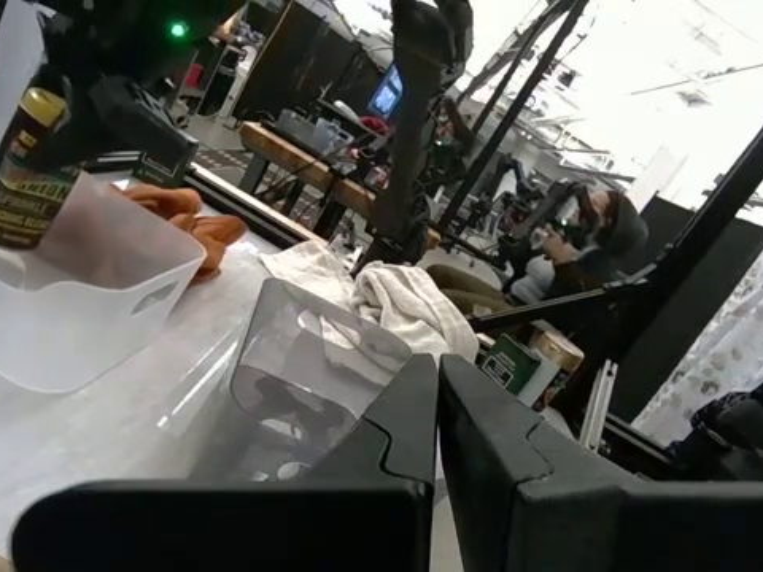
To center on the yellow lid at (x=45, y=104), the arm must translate left.
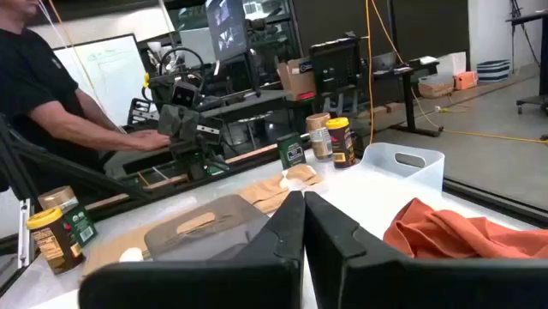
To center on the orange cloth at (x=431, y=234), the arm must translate right.
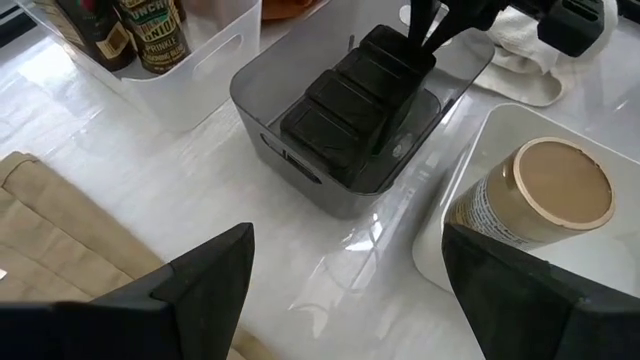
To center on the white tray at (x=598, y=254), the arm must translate right.
